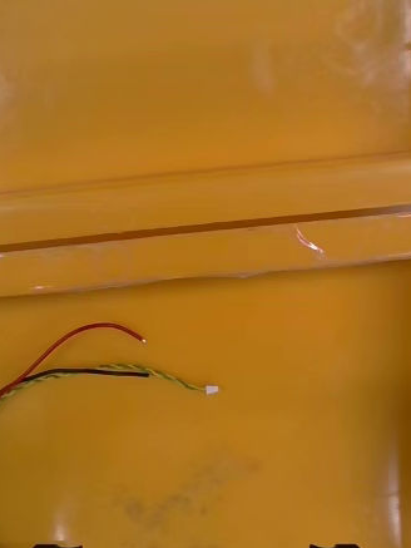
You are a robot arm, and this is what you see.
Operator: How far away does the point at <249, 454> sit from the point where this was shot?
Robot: Around 0.252 meters
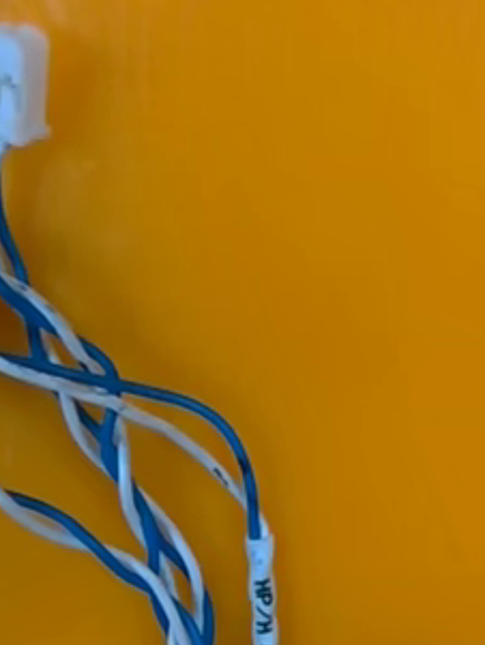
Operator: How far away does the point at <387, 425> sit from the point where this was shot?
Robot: Around 0.083 meters
